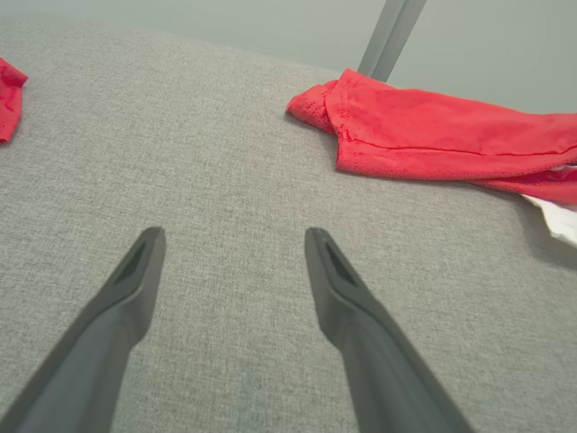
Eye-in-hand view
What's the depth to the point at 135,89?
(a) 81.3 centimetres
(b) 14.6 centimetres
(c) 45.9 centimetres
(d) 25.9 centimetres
(d)
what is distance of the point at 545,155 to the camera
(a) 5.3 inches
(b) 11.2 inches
(b)
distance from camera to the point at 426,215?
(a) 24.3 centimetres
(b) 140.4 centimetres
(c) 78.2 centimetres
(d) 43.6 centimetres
(a)
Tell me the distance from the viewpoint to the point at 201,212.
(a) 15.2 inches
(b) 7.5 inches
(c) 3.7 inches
(b)
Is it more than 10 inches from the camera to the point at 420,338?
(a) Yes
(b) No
(b)
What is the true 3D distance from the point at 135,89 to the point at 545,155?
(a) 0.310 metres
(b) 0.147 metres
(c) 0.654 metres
(a)
